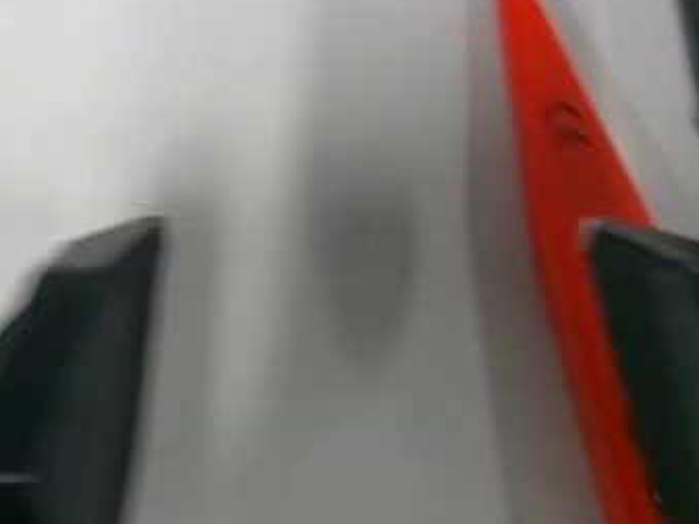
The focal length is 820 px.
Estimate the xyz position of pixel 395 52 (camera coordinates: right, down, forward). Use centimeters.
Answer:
(0.7, -3.2, 12.5)

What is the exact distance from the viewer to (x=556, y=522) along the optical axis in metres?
0.107

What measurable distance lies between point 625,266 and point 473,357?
0.083ft

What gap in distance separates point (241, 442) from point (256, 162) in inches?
1.57

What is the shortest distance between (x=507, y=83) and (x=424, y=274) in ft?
0.108

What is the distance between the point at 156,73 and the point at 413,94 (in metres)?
0.039

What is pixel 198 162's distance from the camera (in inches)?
4.66

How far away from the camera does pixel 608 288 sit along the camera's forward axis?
0.101 m

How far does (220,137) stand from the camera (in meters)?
0.120

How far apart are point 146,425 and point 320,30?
64 mm

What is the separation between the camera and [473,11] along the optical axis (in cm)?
12.8

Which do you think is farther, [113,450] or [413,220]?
[413,220]

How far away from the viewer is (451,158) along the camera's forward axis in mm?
121

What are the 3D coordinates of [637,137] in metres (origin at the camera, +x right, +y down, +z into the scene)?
(0.043, -0.019, 0.123)

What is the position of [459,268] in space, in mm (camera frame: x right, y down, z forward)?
(15, 1, 116)

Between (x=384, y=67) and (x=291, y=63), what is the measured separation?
1.4cm

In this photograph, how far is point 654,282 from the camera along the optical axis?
89 millimetres

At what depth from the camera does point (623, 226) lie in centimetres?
10.3

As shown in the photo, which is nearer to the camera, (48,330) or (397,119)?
(48,330)

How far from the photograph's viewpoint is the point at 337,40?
0.126 metres
